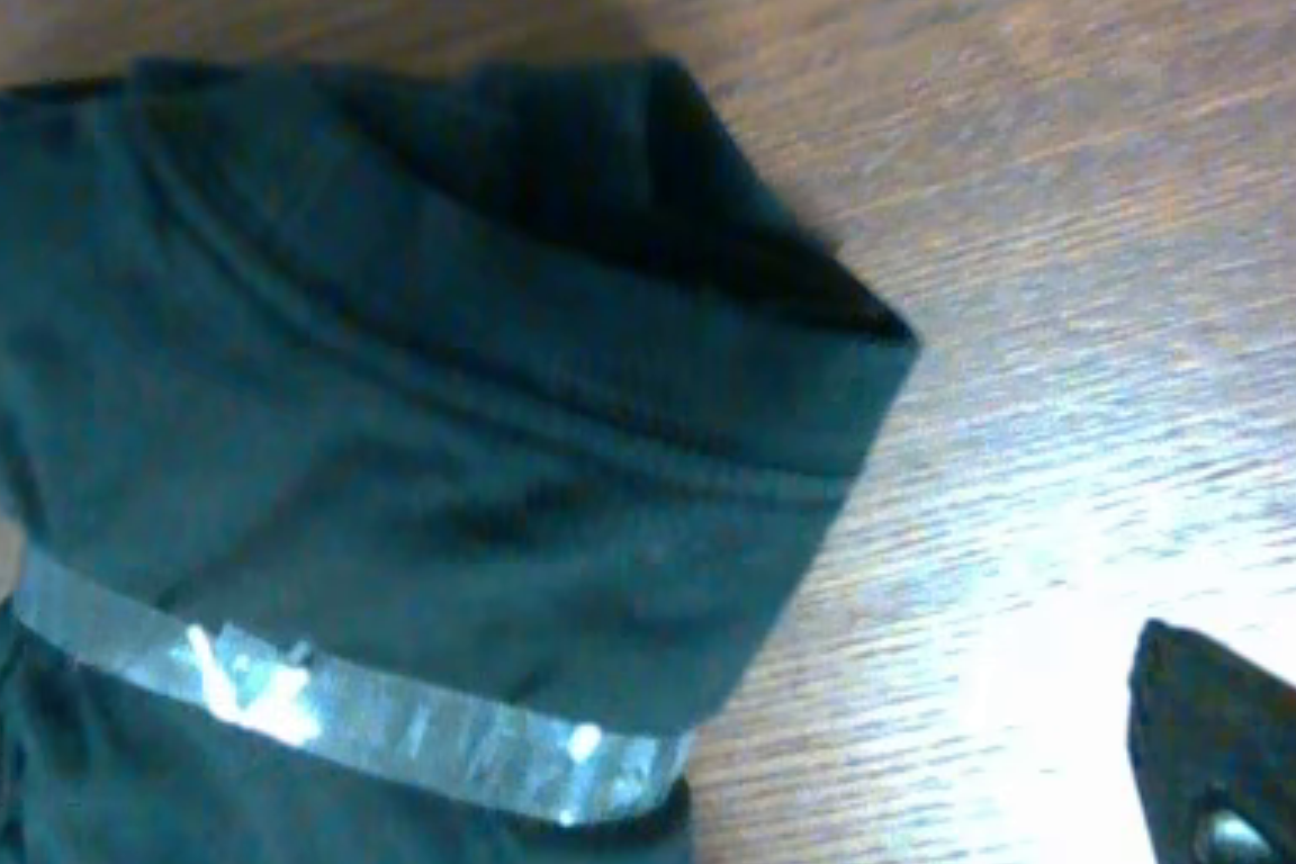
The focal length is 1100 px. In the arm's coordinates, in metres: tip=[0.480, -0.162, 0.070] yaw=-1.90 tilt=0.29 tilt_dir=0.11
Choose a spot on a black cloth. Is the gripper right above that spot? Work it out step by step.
Black cloth: pixel (426, 372)
Going straight down, the gripper lands at: (560, 524)
Offset right in the image: about -0.017 m
Offset up in the image: about 0.019 m
Image right, in the arm's axes = (cos(yaw), sin(yaw)) = (cos(-1.90), sin(-1.90)) = (-0.323, -0.946)
Image up, in the arm's axes = (-sin(yaw), cos(yaw)) = (0.946, -0.323)
Move = offset right * image right + offset up * image up = -0.017 * (-0.323, -0.946) + 0.019 * (0.946, -0.323) = (0.023, 0.010) m
New position = tip + move = (0.480, -0.162) + (0.023, 0.010) = (0.503, -0.152) m
Length of the move = sqrt(0.023^2 + 0.010^2) = 0.025 m
Lined up (within 0.02 m)? 0.025 >= 0.02, so no
